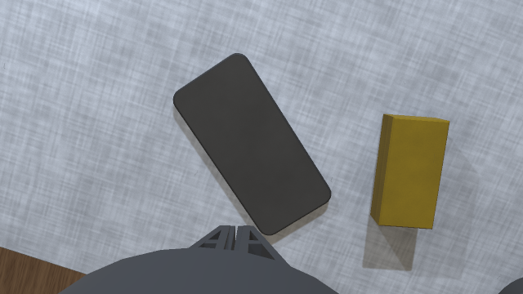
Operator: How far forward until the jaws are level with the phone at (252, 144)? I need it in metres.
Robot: Around 0.183 m.
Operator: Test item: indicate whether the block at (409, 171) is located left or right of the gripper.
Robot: Right.
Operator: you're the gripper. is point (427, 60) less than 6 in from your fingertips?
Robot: No.
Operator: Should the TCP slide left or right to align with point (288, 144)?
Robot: Right.
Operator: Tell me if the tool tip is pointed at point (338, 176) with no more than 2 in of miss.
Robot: No.
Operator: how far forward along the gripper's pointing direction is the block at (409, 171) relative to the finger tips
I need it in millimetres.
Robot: Around 163 mm.
